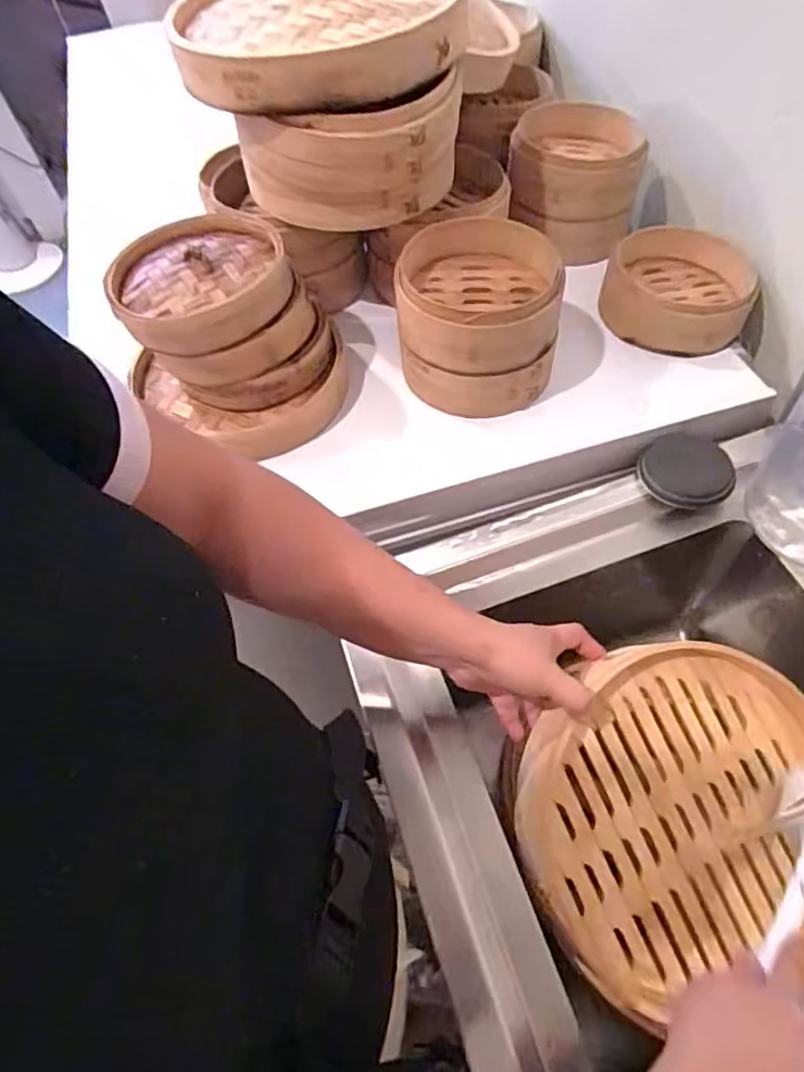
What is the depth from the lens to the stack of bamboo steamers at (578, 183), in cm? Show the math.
Edges: (578, 101), (578, 266)
Actual span across the line of sight: about 18.6 cm
Apparent span = 266 - 101 = 165 px
Focal length: about 630 px
Distance = focal length * actual span / apparent span = 630 * 18.6 / 165 = 71.0 cm
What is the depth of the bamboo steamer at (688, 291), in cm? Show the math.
Edges: (599, 291), (758, 291)
Actual span across the line of sight: about 15.9 cm
Apparent span = 758 - 599 = 159 px
Distance = focal length * actual span / apparent span = 630 * 15.9 / 159 = 63.0 cm
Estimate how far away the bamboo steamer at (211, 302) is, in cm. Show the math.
Edges: (120, 322), (281, 239)
Actual span across the line of sight: about 15.8 cm
Apparent span = sqrt((281 - 120)^2 + (322 - 239)^2) = 181 px
Distance = focal length * actual span / apparent span = 630 * 15.8 / 181 = 55.0 cm
